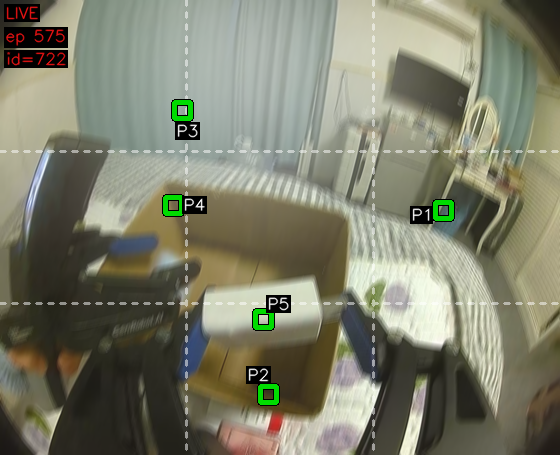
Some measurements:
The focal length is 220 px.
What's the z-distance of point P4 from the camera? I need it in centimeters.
25.2 centimetres

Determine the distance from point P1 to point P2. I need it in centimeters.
191.1 centimetres

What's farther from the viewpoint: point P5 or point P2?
point P2

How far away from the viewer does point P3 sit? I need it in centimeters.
126.5 centimetres

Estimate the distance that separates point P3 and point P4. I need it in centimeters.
145.2 centimetres

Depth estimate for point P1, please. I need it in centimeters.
142.7 centimetres

